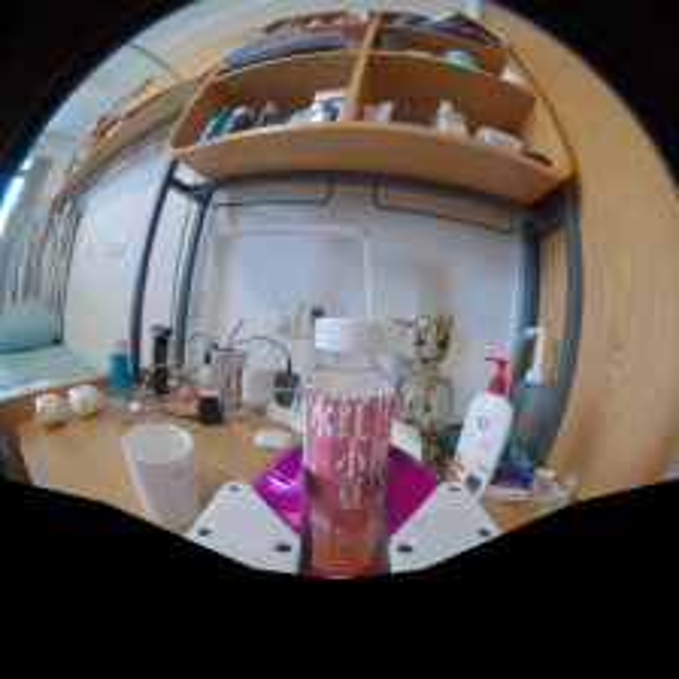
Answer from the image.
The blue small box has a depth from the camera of 29 centimetres.
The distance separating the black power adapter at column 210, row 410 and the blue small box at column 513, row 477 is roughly 51 centimetres.
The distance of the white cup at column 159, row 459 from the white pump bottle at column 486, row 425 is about 41 centimetres.
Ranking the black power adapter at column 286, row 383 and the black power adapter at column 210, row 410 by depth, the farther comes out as the black power adapter at column 286, row 383.
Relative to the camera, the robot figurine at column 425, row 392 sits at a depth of 43 centimetres.
